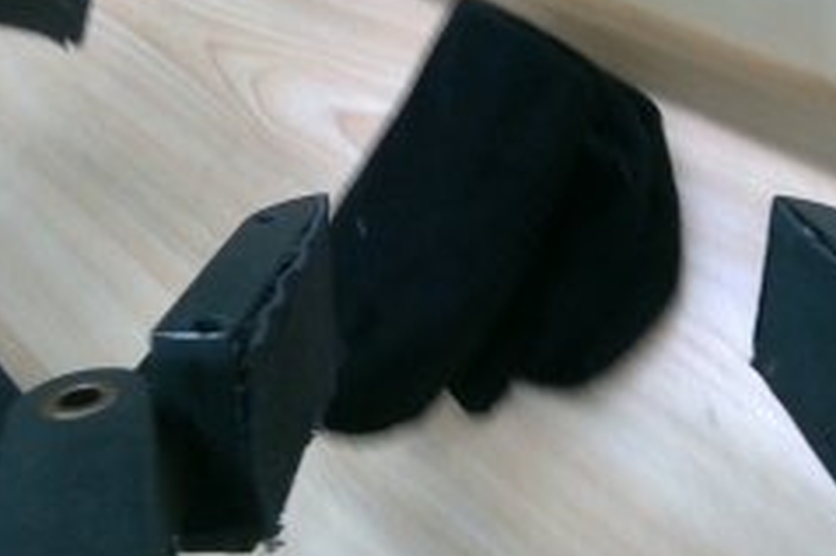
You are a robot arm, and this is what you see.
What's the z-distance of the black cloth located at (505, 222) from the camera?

7.5in

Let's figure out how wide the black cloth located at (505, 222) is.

3.4in

